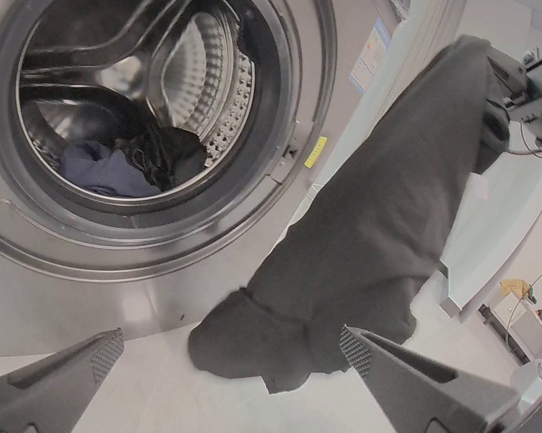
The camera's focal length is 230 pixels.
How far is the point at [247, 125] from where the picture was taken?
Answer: approximately 32 centimeters
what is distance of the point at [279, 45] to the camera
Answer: approximately 21 centimeters
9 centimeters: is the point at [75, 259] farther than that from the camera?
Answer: yes
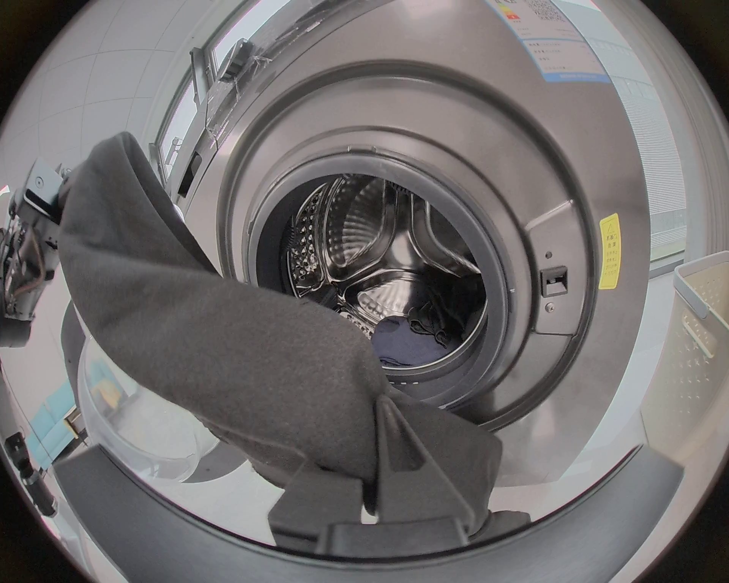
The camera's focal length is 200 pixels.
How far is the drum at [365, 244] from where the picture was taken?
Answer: approximately 49 centimeters
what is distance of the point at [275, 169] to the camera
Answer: approximately 17 centimeters
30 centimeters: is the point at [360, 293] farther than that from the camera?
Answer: yes
